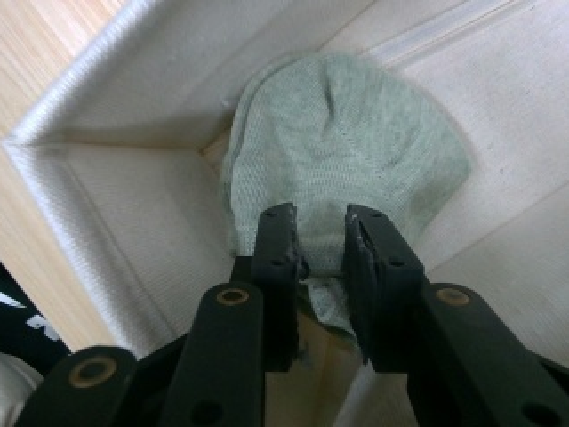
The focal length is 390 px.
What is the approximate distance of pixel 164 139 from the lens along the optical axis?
100mm

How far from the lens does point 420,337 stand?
0.07 metres

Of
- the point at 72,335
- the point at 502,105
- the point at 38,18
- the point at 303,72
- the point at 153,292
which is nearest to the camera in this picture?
the point at 153,292

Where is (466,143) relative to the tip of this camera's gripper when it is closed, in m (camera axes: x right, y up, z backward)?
(0.060, 0.033, -0.034)

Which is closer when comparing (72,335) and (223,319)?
(223,319)

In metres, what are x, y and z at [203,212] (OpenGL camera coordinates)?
(-0.023, 0.000, -0.110)

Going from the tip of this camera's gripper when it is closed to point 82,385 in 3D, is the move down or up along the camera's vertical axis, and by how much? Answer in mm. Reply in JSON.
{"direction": "down", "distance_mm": 17}

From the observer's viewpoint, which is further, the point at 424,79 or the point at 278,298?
the point at 424,79

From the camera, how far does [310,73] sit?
115mm

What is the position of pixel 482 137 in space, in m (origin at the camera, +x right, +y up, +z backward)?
(0.075, 0.029, -0.145)

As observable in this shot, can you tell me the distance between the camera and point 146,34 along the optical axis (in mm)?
73

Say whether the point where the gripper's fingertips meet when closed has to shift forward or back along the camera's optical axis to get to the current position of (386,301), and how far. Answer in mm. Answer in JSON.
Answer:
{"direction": "back", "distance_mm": 37}

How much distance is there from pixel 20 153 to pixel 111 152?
26 millimetres

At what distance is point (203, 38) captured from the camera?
8.9 cm

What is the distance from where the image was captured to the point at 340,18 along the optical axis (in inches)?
4.76

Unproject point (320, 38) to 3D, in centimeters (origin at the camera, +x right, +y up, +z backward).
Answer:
(1.2, 5.9, -13.0)

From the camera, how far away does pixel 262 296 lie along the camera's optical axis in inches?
2.76

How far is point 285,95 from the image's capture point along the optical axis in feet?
0.36

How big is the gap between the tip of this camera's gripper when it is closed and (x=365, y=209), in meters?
0.02

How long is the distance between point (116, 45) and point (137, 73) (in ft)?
0.04

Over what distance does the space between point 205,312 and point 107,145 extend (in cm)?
5.5

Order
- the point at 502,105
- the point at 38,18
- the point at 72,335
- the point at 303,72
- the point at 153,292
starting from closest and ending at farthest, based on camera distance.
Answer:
1. the point at 153,292
2. the point at 303,72
3. the point at 502,105
4. the point at 38,18
5. the point at 72,335

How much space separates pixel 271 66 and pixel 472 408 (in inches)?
3.83

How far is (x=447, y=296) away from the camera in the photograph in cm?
7.1

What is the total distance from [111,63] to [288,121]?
0.160 ft

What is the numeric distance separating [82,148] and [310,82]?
0.06 metres

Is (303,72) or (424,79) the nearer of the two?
(303,72)
